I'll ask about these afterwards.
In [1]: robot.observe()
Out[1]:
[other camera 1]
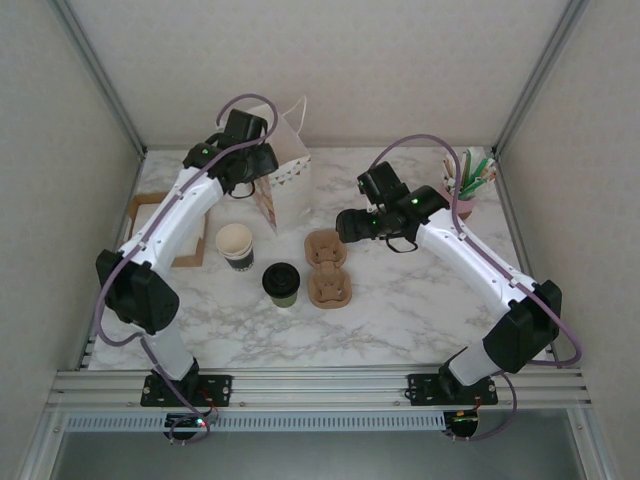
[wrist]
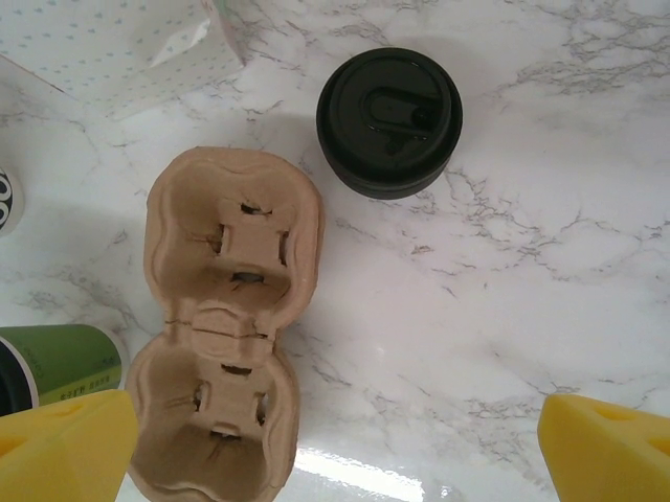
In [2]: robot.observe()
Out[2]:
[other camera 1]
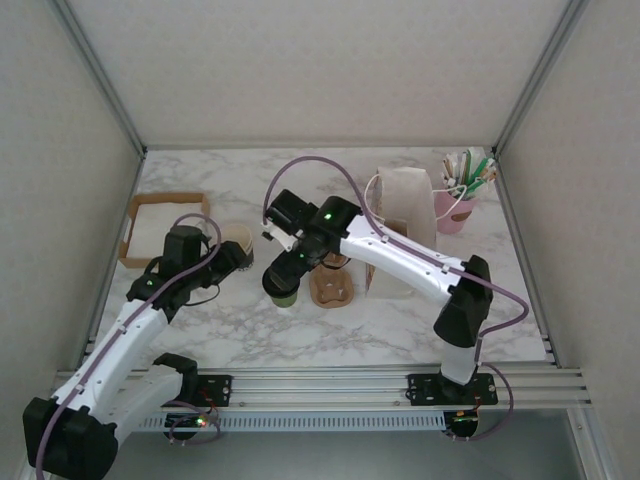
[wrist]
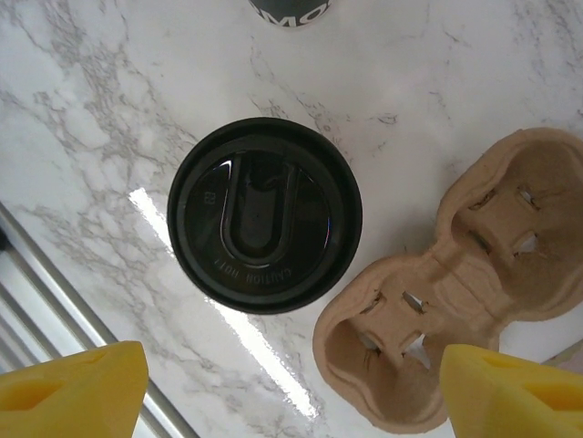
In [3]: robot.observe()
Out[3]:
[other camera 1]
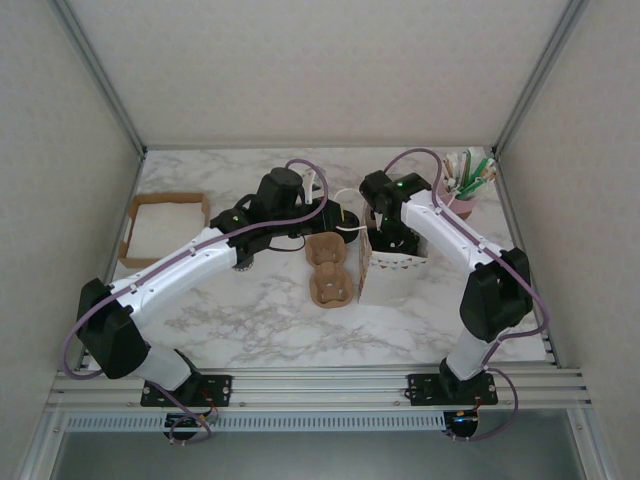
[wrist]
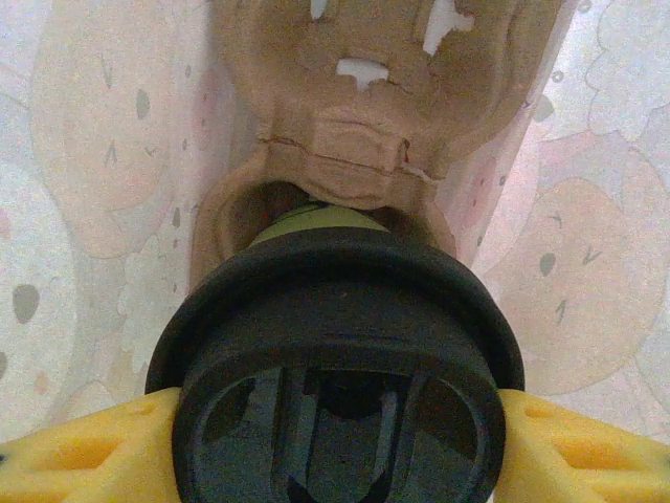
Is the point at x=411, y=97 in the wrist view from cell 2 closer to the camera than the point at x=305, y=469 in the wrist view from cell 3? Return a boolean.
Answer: False
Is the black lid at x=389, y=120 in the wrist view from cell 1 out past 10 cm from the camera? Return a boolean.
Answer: True
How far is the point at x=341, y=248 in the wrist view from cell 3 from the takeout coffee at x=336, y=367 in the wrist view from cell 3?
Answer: About 2.6 cm.
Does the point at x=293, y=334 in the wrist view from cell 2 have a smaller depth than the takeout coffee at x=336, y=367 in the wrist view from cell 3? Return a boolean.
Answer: False
